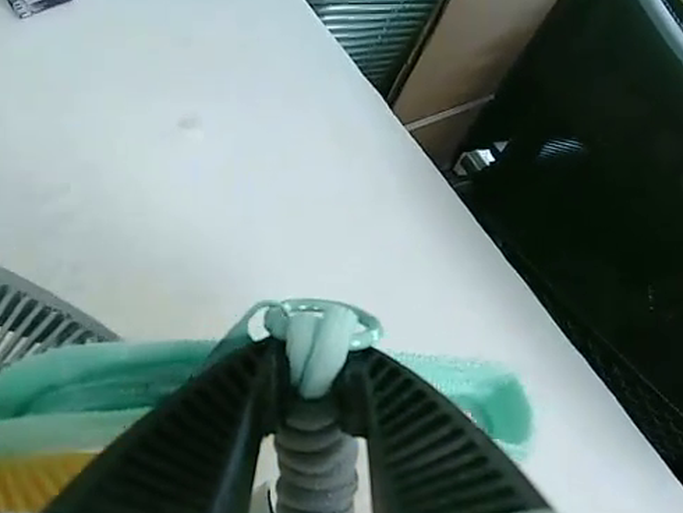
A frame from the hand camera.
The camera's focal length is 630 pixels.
How far from the camera would you say the point at x=312, y=198 is?
[1] 21.0 centimetres
[2] 4.4 centimetres
[3] 46.1 centimetres
[4] 9.6 centimetres
3
Please estimate how far the point at x=230, y=287 lies from the point at x=386, y=82.
[1] 33.8 centimetres
[2] 142.6 centimetres
[3] 54.6 centimetres
[4] 88.3 centimetres
4
Give me the depth of the point at x=179, y=455.
[1] 9.5 centimetres
[2] 6.4 centimetres
1
distance camera the point at x=441, y=75
[1] 174.8 centimetres
[2] 116.3 centimetres
2
checking depth order, the point at x=89, y=17 or the point at x=386, y=82 nearer the camera?
[1] the point at x=89, y=17
[2] the point at x=386, y=82
1
Is the point at x=230, y=287 at a shallower depth than the point at x=190, y=77?
[1] No
[2] Yes
2
I'd like to know the distance between the point at x=312, y=198 and the point at x=190, y=77.
[1] 7.0 centimetres
[2] 13.1 centimetres
2
What is the Euclidean distance between the point at x=89, y=17 and the point at x=179, y=455?
[1] 44.5 centimetres
[2] 88.1 centimetres
[3] 62.6 centimetres
1
